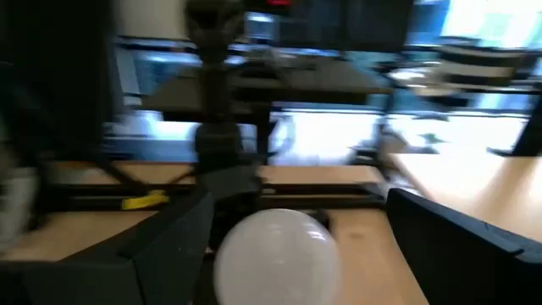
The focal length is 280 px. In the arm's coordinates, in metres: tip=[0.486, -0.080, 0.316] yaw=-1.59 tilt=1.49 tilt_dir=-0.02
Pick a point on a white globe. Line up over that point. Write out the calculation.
White globe: pixel (277, 267)
Going straight down, the gripper lands at: (296, 245)
Offset right in the image ≈ -0.008 m
Offset up in the image ≈ -0.007 m
Image right, in the arm's axes = (cos(yaw), sin(yaw)) = (cos(-1.59), sin(-1.59)) = (-0.019, -1.000)
Image up, in the arm's axes = (-sin(yaw), cos(yaw)) = (1.000, -0.019)
Move = offset right × image right + offset up × image up = -0.008 × (-0.019, -1.000) + (-0.007) × (1.000, -0.019) = (-0.007, 0.008) m
Goal = tip + move = (0.486, -0.080) + (-0.007, 0.008) = (0.479, -0.072) m
Distance to move = √((-0.007)² + 0.008²) = 0.011 m
Lined up already (within 0.02 m)? 0.011 < 0.02, so yes
